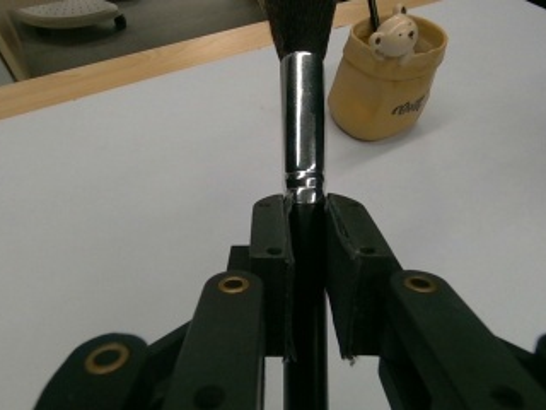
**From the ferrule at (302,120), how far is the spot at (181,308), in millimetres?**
164

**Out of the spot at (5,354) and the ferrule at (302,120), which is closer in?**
ferrule at (302,120)

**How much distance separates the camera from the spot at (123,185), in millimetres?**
280

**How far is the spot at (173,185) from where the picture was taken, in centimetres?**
28.1

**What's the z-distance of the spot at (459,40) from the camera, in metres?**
0.445

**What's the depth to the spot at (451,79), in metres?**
0.387

